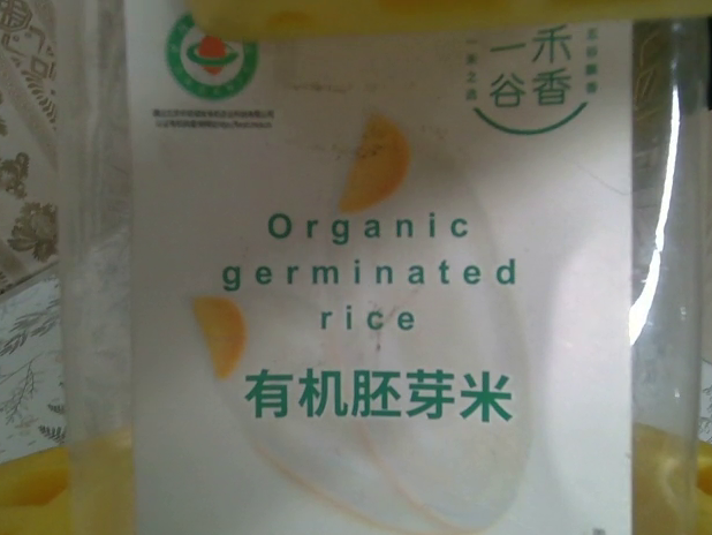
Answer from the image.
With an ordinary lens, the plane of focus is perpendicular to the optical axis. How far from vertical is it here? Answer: roughly 49°
